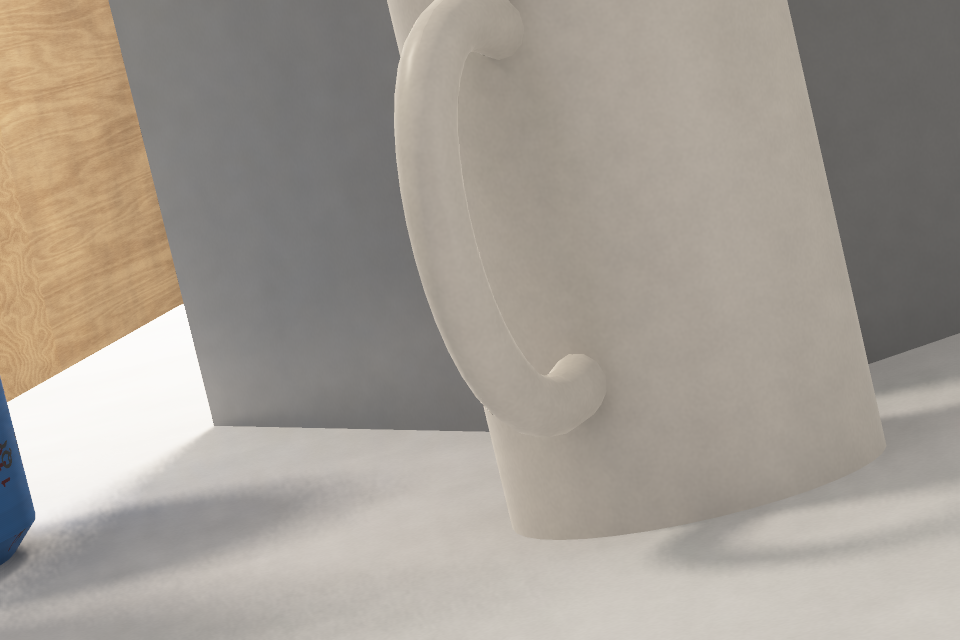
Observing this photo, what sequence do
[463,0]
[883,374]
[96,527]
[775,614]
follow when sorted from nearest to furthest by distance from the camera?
[775,614], [463,0], [883,374], [96,527]

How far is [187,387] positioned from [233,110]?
0.17 meters

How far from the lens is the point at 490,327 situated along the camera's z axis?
1.569ft

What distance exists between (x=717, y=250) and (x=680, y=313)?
12 mm

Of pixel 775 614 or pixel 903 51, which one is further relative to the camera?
pixel 903 51

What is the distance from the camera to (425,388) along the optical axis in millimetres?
676

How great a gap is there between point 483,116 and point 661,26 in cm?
3.3

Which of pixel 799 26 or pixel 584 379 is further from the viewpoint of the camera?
pixel 799 26

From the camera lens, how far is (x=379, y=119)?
0.66m

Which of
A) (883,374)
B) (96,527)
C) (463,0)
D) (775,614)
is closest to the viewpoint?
(775,614)

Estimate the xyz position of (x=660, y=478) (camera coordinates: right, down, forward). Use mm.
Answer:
(30, 26, 507)

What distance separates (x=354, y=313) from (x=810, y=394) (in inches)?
7.90

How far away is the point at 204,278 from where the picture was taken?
756 millimetres

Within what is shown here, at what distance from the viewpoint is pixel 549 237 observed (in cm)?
50.6

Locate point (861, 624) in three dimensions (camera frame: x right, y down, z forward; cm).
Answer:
(5.1, 4.1, 41.3)

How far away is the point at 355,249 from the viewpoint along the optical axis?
0.69 meters

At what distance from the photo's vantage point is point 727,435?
0.51m

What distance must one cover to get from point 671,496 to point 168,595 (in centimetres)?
10.2

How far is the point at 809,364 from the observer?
0.51 m

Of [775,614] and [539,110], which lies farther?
[539,110]

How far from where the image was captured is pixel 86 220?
2.79 meters

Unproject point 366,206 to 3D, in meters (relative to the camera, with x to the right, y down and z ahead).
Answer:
(-0.025, -0.025, 0.677)

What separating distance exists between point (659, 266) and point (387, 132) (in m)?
0.17
